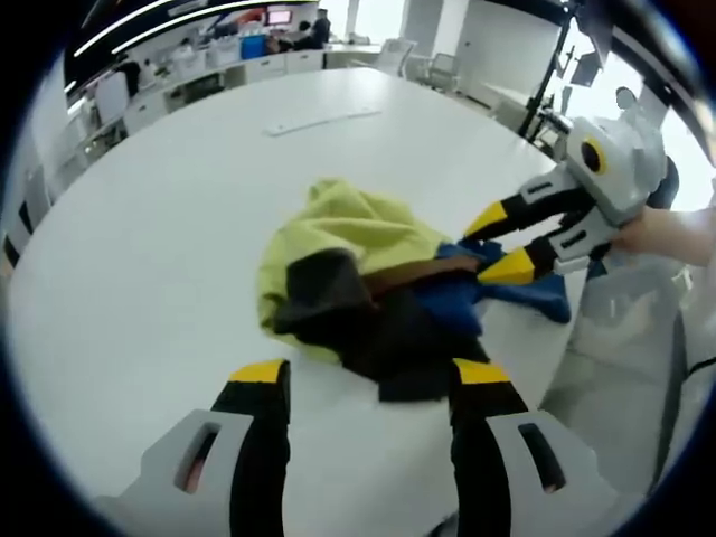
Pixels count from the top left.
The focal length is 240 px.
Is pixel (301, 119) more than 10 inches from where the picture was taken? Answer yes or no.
yes

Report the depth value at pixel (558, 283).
256 millimeters

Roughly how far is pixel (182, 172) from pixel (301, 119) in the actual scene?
273 millimeters

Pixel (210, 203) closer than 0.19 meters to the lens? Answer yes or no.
no

